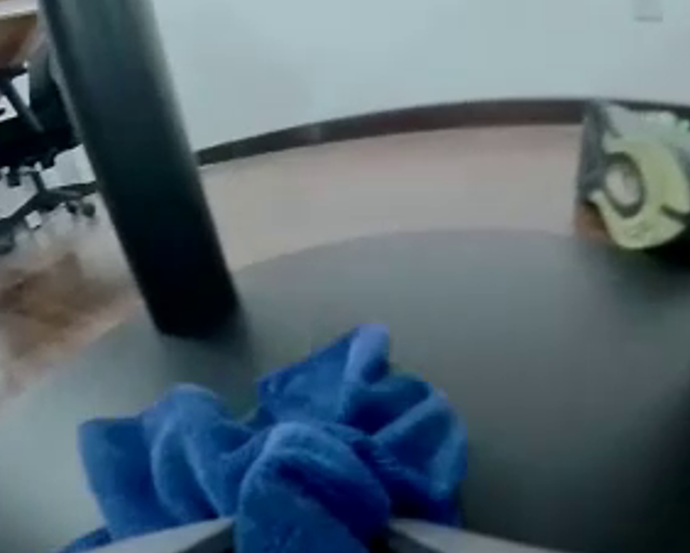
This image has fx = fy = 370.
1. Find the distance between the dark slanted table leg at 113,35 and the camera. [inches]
7.0 in
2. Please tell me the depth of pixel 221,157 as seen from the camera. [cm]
170.4 cm
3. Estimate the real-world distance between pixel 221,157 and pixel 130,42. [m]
1.646 m
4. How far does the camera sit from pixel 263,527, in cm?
6.8 cm
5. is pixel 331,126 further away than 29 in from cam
yes
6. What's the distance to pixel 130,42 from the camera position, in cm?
18.5 cm
